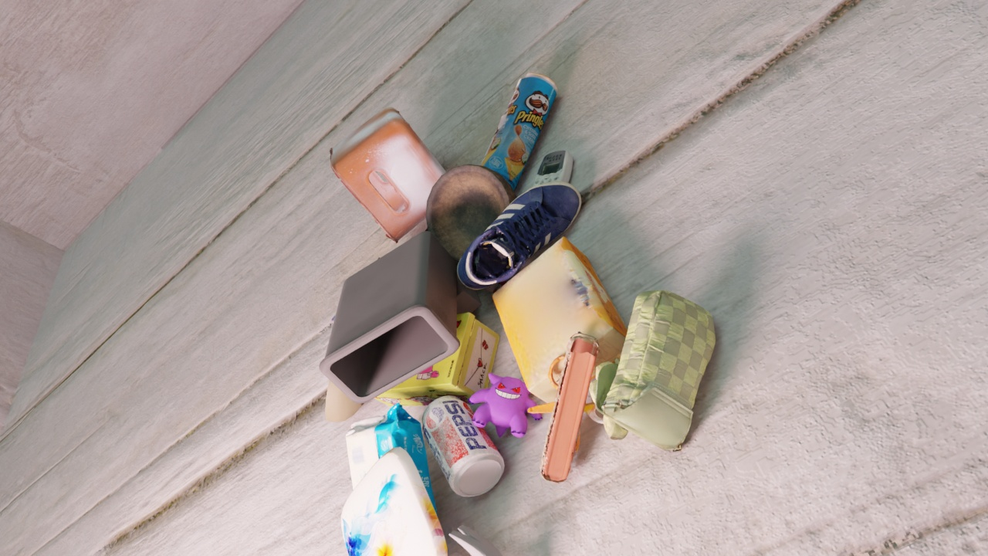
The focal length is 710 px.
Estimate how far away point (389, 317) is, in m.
1.030
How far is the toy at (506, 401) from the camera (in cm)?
98.0
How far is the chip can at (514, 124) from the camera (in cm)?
126.9
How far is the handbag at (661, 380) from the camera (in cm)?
83.8
